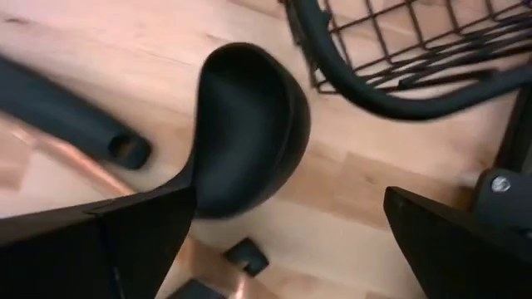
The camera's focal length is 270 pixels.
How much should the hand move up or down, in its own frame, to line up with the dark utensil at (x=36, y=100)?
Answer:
Move the gripper 1.2in up.
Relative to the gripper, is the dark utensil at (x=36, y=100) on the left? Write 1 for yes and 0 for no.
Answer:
1
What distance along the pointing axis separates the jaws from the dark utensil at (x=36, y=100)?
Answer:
Estimated 1.9in.
